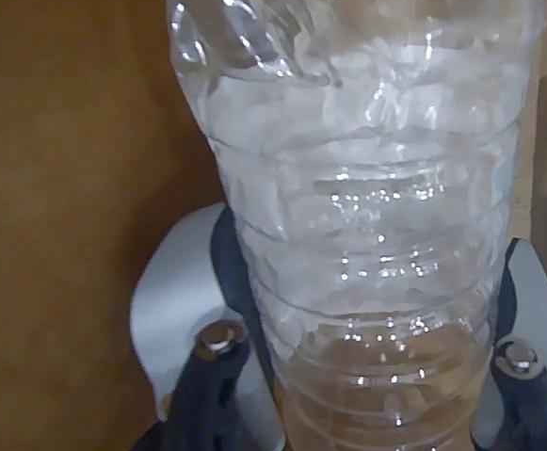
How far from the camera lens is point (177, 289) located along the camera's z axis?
4.25 inches

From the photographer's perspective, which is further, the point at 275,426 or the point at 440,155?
the point at 275,426

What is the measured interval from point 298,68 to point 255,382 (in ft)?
0.202

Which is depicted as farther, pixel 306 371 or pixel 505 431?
pixel 306 371

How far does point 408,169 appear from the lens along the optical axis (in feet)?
0.245

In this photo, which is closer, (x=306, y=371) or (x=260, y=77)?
(x=260, y=77)

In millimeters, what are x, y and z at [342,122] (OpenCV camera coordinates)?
(11, -16, 72)

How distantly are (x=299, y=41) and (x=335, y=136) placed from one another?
15 millimetres

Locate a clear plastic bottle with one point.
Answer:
[356,74]

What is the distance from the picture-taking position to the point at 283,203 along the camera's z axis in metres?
0.083

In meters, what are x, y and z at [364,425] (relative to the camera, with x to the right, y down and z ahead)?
(0.021, 0.046, 0.100)

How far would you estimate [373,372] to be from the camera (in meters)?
0.093

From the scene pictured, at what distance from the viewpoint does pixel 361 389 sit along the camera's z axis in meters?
0.096

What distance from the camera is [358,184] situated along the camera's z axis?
0.077m

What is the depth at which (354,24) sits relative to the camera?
66mm

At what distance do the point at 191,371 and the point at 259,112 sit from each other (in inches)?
2.00

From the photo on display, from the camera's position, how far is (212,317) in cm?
10.4
